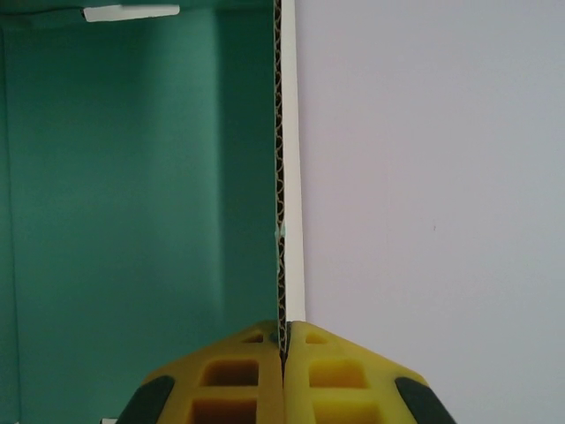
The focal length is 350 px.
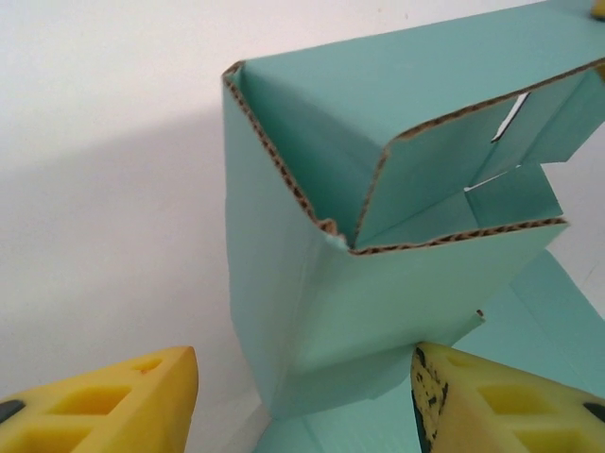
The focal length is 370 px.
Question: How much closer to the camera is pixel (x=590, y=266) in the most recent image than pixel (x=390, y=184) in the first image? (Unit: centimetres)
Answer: 19.1 centimetres.

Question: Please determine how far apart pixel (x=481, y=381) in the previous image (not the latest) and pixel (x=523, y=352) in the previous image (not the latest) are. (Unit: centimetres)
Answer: Roughly 6.2 centimetres.

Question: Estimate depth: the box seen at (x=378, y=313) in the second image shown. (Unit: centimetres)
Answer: Roughly 7.5 centimetres.

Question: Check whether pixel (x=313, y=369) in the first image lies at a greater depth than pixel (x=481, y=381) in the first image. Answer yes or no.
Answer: No.

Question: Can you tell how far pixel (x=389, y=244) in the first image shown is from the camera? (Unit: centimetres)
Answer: Roughly 44.6 centimetres.

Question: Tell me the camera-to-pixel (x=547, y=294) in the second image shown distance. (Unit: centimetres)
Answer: Roughly 22.1 centimetres.

